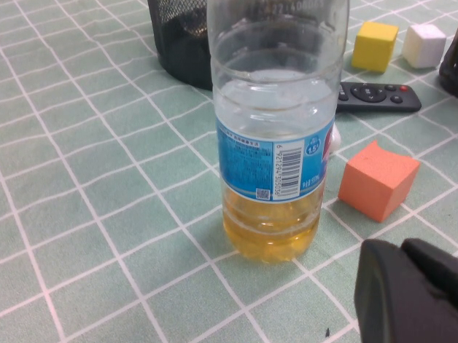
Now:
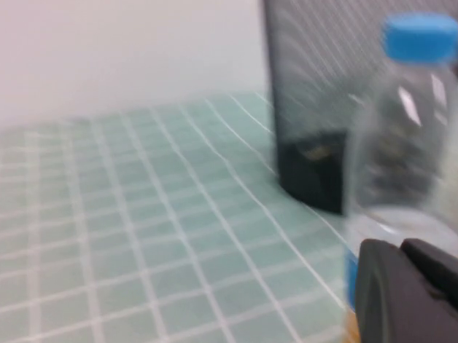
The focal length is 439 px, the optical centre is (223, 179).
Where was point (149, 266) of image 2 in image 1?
[9, 170]
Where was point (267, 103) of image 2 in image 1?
out of view
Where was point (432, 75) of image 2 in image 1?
out of view
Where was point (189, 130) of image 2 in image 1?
[55, 14]
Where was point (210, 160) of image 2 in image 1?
[81, 46]
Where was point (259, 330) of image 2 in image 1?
[138, 222]
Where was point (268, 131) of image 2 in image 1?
[146, 7]
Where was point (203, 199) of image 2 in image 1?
[74, 90]
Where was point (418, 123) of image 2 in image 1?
out of view
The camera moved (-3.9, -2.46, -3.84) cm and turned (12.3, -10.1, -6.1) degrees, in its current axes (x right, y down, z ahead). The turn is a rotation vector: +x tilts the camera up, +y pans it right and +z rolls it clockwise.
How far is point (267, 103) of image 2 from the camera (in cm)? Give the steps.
In image 1: out of view, so can't triangulate
Depth by eye ≈ 73.1 cm
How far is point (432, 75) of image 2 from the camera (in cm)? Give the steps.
In image 1: out of view, so can't triangulate
Depth by eye ≈ 19.5 cm
